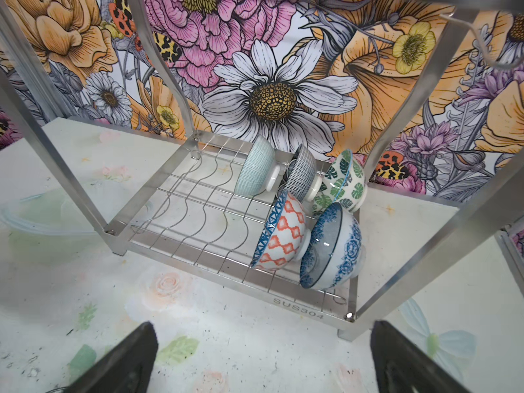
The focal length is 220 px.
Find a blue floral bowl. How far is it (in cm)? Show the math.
Pixel: (332, 262)
Edges: (322, 289), (349, 213)
Span in pixels = √((349 − 322)² + (289 − 213)²) = 81 px
Physical span ≈ 9.3 cm
Distance = focal length × physical span / span in pixels = 220 × 9.3 / 81 = 25.3 cm
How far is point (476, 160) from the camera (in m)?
0.449
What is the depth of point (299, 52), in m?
0.401
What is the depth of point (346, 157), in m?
0.386
